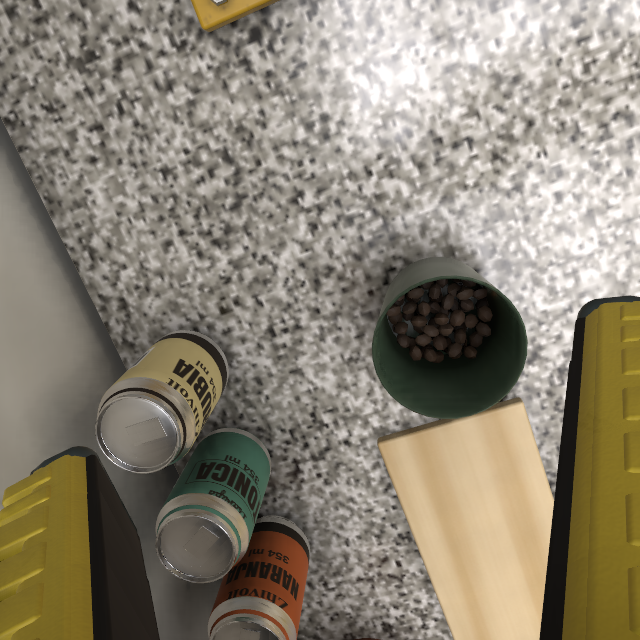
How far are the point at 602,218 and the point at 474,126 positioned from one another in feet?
0.371

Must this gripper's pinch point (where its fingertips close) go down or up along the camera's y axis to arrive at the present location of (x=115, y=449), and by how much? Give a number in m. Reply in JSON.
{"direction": "down", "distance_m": 0.058}

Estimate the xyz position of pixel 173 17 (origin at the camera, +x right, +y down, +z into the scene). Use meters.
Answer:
(-0.101, -0.208, 0.421)

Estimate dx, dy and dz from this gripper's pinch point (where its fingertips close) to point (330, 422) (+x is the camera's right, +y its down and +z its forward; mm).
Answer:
(4, 60, 368)

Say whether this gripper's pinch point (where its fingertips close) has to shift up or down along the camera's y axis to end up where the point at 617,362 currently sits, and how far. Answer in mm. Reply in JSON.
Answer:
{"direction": "up", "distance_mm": 18}

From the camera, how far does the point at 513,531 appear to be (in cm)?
50.8

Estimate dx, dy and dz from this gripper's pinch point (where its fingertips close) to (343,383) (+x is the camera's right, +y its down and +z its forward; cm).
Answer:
(1.4, 2.6, 35.6)

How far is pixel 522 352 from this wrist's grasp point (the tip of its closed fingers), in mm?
272

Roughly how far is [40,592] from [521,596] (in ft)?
1.719

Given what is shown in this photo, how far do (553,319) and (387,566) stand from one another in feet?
0.862

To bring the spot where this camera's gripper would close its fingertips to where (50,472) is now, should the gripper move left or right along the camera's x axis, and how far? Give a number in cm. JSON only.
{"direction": "left", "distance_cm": 6.2}

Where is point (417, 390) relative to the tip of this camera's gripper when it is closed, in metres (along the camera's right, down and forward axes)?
(0.063, 0.024, 0.283)

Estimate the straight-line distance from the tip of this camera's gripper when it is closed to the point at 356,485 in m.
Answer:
0.403

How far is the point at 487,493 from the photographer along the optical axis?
1.639 ft

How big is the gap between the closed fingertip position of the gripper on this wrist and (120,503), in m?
0.053

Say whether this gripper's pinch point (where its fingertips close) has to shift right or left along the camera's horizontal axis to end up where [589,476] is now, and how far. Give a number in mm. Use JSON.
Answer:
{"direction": "right", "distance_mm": 31}

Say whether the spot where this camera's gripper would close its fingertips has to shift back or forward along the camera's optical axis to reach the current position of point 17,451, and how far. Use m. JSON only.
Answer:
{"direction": "forward", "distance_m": 0.239}

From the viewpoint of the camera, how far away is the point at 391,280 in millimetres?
464

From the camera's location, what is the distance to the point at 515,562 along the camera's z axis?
20.37 inches

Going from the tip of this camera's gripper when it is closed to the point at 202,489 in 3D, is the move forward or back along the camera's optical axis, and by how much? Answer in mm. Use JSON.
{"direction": "forward", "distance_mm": 281}
